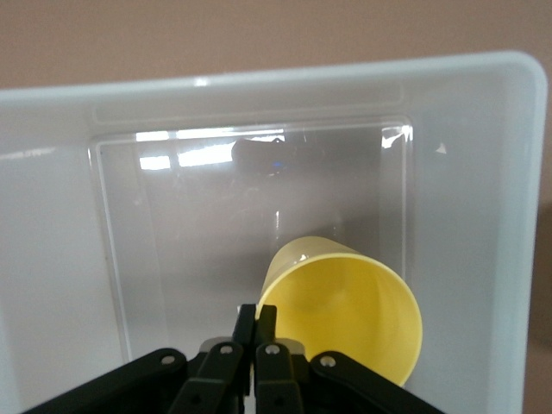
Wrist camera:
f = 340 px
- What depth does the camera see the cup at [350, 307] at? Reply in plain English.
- It's roughly 22.0 centimeters from the lens.
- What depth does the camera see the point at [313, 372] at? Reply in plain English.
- It's roughly 10.8 centimeters from the lens.
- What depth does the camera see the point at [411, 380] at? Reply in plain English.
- It's roughly 26.3 centimeters from the lens.
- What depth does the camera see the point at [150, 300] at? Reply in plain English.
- It's roughly 24.8 centimeters from the lens.
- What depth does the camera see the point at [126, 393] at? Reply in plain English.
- It's roughly 9.4 centimeters from the lens.
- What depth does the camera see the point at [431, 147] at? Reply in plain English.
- It's roughly 20.9 centimeters from the lens.
